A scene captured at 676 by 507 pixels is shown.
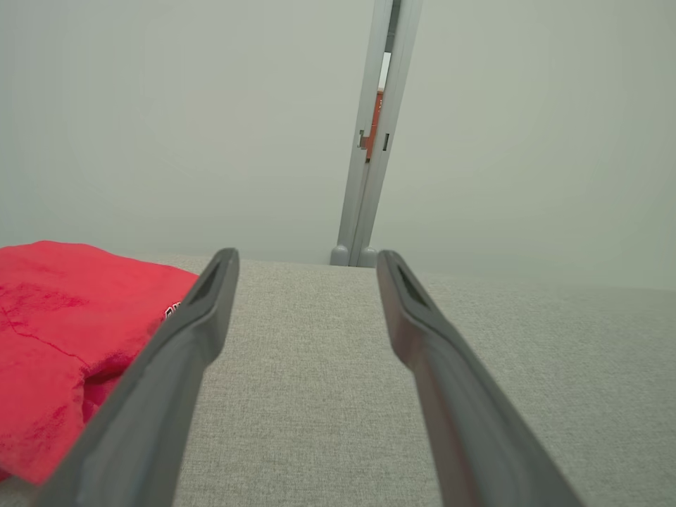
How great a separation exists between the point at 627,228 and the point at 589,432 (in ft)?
2.63

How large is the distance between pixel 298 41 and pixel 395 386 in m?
0.58

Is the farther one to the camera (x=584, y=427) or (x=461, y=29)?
(x=461, y=29)

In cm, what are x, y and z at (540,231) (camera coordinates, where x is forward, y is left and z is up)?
(85.1, -46.5, 5.3)

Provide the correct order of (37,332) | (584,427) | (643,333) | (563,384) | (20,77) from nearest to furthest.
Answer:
(37,332) → (584,427) → (563,384) → (643,333) → (20,77)

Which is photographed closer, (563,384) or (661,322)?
(563,384)

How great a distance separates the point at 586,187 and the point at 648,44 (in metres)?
0.29

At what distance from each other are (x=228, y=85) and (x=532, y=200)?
689 mm

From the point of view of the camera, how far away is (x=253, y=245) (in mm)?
766

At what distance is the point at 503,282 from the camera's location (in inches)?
20.18

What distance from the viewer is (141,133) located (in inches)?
24.34

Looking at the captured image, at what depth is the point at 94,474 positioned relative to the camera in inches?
1.86

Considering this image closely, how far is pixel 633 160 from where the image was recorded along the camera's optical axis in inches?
31.37

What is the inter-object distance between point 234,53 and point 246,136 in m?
0.15

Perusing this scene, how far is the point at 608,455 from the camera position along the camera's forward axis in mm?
265

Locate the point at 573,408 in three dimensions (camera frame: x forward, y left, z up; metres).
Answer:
(0.298, -0.188, -0.124)

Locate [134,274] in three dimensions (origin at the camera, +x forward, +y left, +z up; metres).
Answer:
(0.309, 0.195, -0.021)

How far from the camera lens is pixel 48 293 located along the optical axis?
0.23 metres

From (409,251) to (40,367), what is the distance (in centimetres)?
73.7

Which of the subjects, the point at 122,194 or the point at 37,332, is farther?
the point at 122,194

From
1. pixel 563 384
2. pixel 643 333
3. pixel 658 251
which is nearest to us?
pixel 563 384

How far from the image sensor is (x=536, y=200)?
2.661 feet

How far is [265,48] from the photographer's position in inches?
23.19
